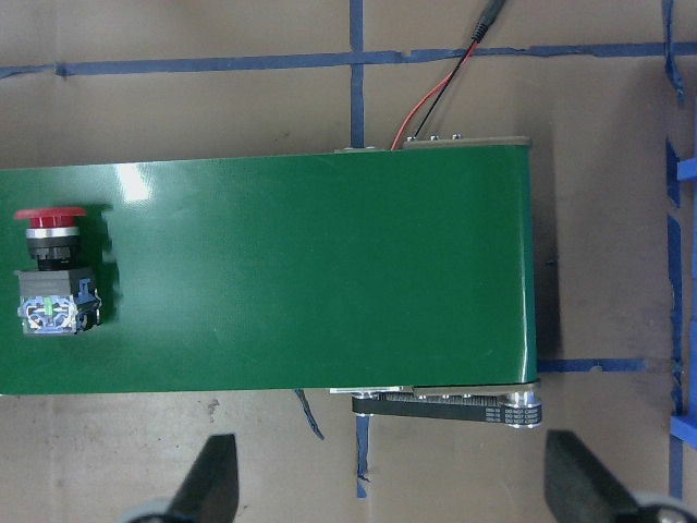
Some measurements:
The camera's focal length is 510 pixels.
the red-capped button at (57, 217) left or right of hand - left
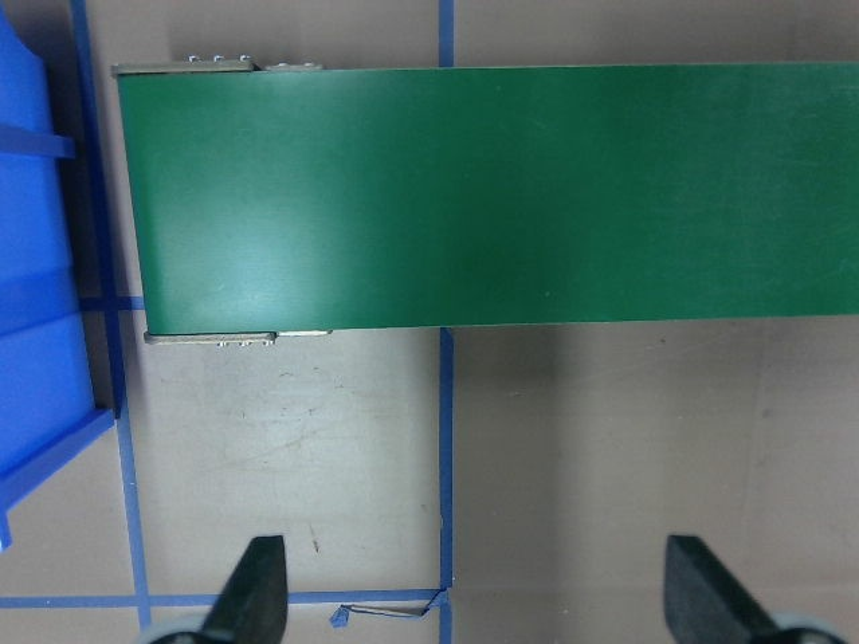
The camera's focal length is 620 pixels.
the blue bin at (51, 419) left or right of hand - left
